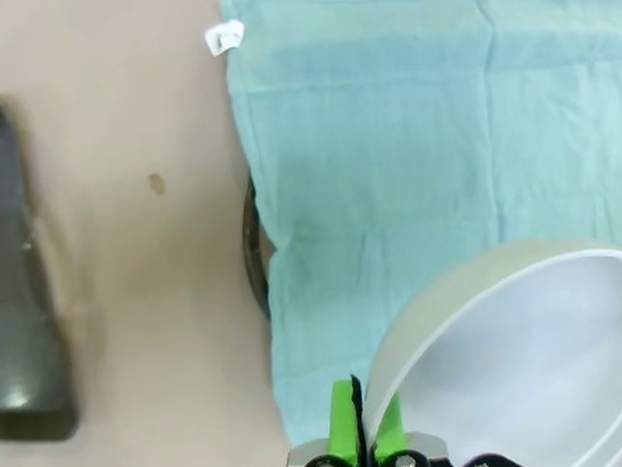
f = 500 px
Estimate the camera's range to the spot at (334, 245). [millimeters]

~374 mm

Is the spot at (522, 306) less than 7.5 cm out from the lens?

no

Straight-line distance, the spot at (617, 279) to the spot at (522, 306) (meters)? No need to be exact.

~0.03 m

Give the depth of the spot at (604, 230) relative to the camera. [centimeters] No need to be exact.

~39 cm

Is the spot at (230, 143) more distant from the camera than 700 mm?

no

